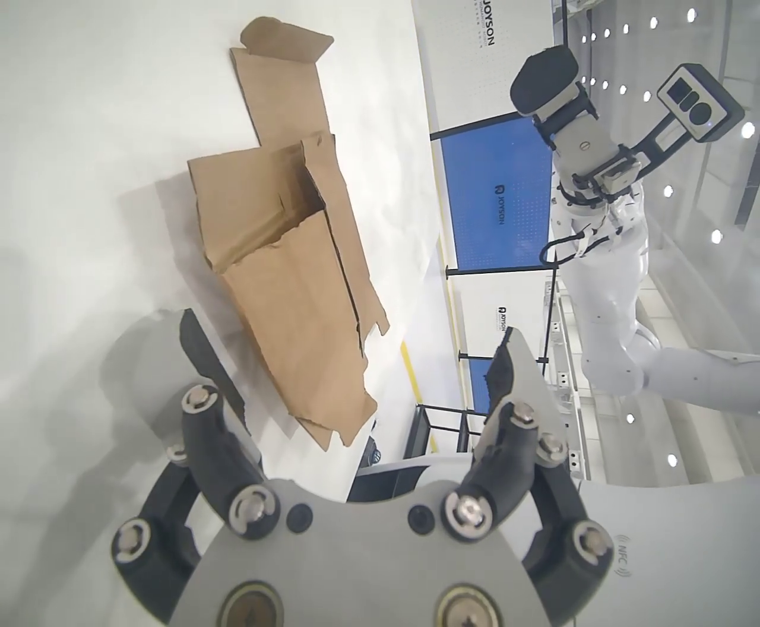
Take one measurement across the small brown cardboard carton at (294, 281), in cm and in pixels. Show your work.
Physical size ≈ 21.6 cm
Edges: (245, 27), (327, 446)
Apparent size = √((327 − 245)² + (446 − 27)²) = 427 px
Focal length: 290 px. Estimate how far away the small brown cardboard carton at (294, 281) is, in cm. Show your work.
Distance from the camera = focal length × physical size / apparent size = 290 × 21.6 / 427 = 14.7 cm
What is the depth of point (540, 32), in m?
1.866
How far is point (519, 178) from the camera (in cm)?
253.5
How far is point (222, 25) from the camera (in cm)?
12.0
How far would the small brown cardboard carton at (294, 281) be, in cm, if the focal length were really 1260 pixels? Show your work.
Distance from the camera = focal length × physical size / apparent size = 1260 × 21.6 / 427 = 63.7 cm
